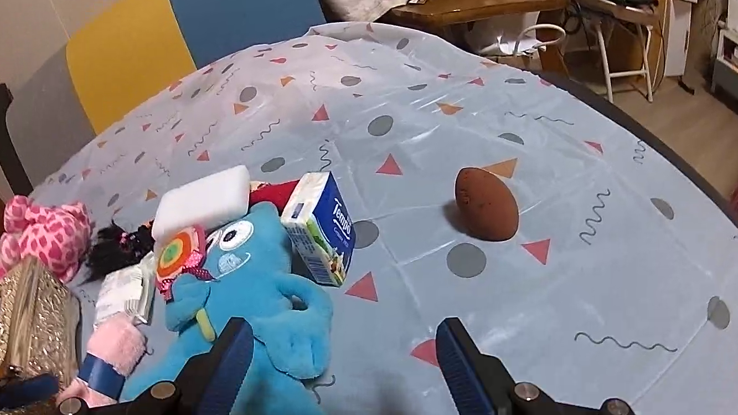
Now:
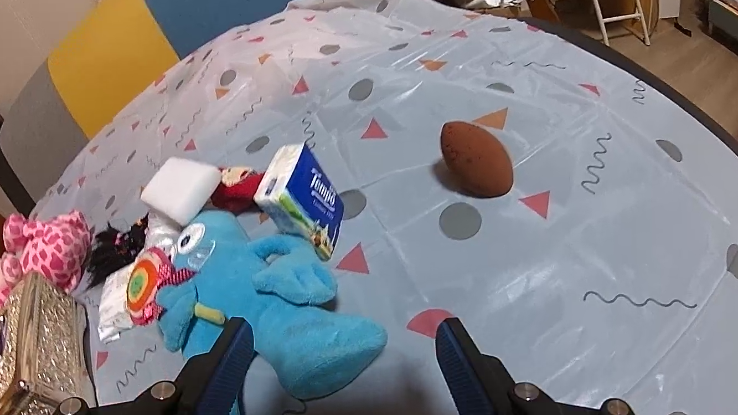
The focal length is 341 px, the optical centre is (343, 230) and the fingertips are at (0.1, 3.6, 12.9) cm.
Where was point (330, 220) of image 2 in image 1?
[345, 248]
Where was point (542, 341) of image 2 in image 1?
[533, 374]
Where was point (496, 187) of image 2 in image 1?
[502, 232]
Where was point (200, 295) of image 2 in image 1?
[208, 302]
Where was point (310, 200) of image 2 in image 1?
[332, 227]
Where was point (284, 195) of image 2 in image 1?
[310, 220]
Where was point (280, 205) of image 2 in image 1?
[306, 229]
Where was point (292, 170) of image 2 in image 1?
[318, 197]
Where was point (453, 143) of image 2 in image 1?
[468, 188]
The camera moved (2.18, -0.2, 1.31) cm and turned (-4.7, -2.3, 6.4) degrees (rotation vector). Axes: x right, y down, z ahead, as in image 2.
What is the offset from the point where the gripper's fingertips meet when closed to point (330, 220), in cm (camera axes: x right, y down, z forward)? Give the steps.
Same point in image 1: (345, 248)
Lens distortion: small
With the camera's turn undone = (345, 248) rotated by (4.7, 2.3, -6.4) degrees = (359, 219)
Disparity in x = 359 - 330 = 29 px
Pixels from centre = 359 - 343 = 16 px
Depth = (focal length · move right - pixels from centre · move ahead) / disparity = (341 · 2.18 - 16 · 1.31) / 29 = (743.38 - 20.96) / 29 = 722.42 / 29 = 24.9 cm
Right of the camera = (x - centre x) · depth / focal length = (330 - 343) · 24.9 / 341 = -0.9 cm
Down from the camera = (y - centre y) · depth / focal length = (220 - 230) · 24.9 / 341 = -0.7 cm
Offset = (right, down, depth) - fingertips = (-0.9, -0.7, 24.9) - (0.1, 3.6, 12.9) = (-1.0, -4.3, 12.0) cm
Would the fingertips close on that exact spot? no
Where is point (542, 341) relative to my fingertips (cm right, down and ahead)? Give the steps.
Same point in image 1: (533, 374)
Lens distortion: too large to triangulate
Depth by eye ≈ 16.4 cm
Right of the camera ≈ 11.4 cm
Down from the camera ≈ 6.4 cm
Offset = (right, down, depth) - fingertips = (11.4, 6.4, 16.4) - (0.1, 3.6, 12.9) = (11.3, 2.8, 3.5) cm
Would the fingertips close on that exact spot? no
